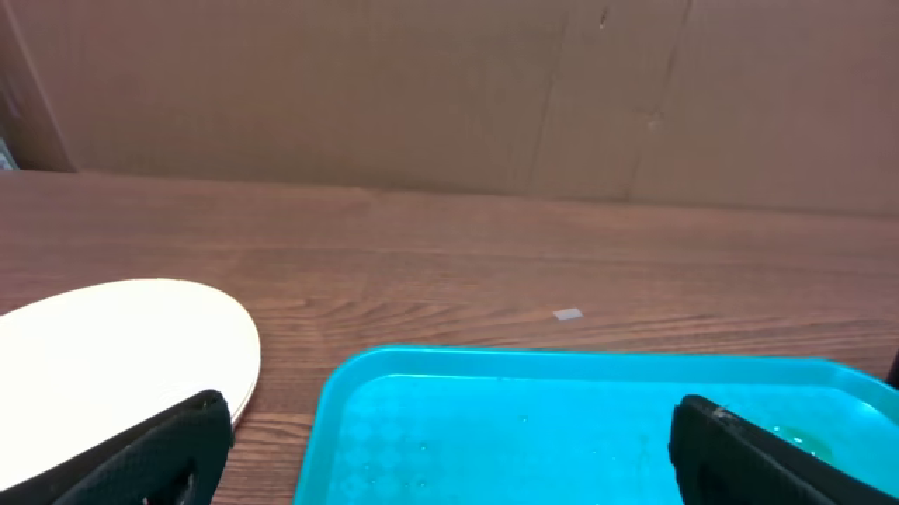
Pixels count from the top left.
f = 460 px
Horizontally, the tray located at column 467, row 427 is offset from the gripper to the right.
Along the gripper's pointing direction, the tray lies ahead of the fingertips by 142 millimetres.
